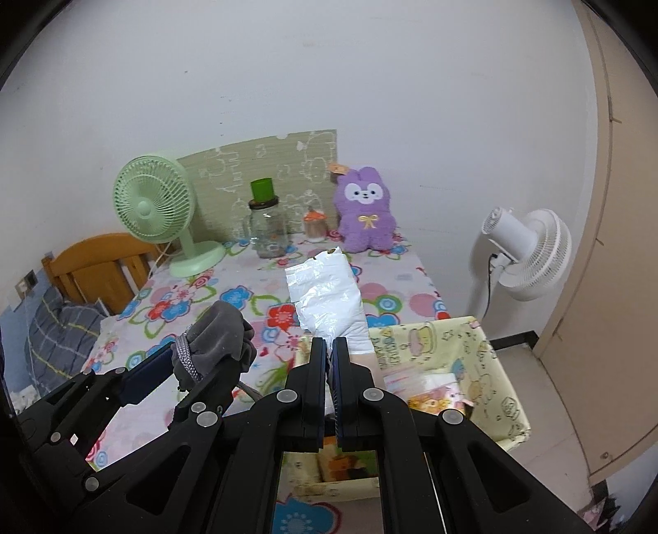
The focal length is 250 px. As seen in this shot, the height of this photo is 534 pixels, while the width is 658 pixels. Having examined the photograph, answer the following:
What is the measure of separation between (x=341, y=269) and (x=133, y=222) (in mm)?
556

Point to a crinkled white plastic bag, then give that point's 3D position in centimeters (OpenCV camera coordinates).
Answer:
[329,292], at (0.1, 0.6, 13.4)

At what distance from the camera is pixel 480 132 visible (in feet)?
1.76

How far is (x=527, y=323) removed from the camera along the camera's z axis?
3.278 ft

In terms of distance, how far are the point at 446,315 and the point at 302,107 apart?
574 mm

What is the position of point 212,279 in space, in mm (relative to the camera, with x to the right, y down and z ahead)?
(-266, -4, 548)

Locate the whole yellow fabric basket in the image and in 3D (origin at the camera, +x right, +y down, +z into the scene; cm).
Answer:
(485, 349), at (15.7, 6.7, 20.8)

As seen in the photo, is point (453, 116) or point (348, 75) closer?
point (348, 75)

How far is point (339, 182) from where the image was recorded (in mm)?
598

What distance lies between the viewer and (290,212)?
27.02 inches

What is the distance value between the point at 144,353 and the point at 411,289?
0.51m

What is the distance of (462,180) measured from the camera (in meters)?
0.62

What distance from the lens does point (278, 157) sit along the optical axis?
598mm

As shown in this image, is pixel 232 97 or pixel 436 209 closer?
pixel 232 97

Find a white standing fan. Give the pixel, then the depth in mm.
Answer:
(531, 251), 520 mm

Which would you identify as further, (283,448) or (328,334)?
(328,334)

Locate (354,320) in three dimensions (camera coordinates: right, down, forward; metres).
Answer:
(0.014, 0.020, 0.130)

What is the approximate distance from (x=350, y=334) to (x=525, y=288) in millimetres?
642

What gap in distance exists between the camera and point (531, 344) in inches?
41.38

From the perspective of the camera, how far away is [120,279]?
75.6 centimetres
